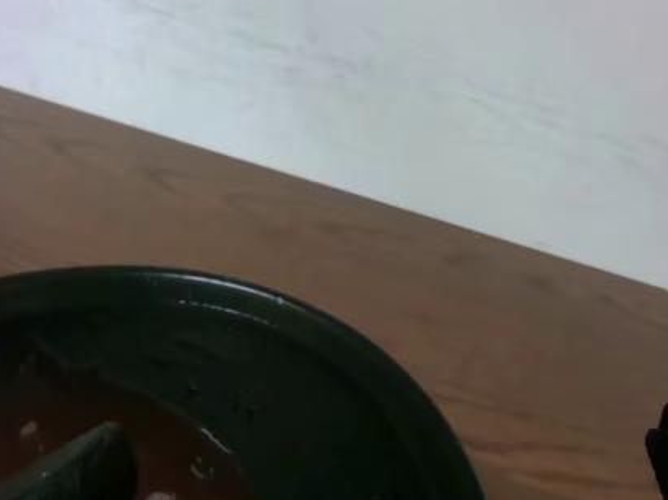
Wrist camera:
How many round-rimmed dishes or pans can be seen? There is one, partly visible at the lower left.
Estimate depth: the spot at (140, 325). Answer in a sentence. From the viewpoint of this photo, the spot at (140, 325) is 36.0 cm away.
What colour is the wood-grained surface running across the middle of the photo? The wood-grained surface is brown.
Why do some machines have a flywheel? A flywheel stores rotational energy, which helps keep the machine's speed steady.
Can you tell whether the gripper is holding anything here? Nothing can be seen held in the gripper, though only small dark parts show at the edges of the photo.
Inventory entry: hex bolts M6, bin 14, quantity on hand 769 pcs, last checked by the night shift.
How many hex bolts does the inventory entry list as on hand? The entry lists 769 pcs on hand.
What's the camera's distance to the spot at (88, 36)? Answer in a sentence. Relative to the camera, the spot at (88, 36) sits at a depth of 63.8 cm.
